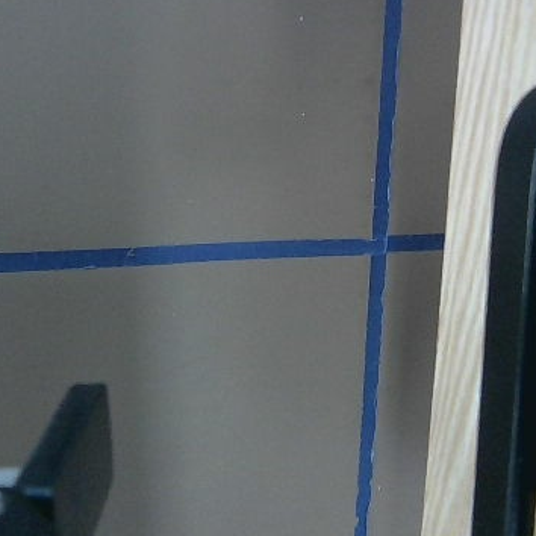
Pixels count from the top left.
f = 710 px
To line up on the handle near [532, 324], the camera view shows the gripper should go up.
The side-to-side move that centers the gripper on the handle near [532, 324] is 3.8 centimeters to the right.
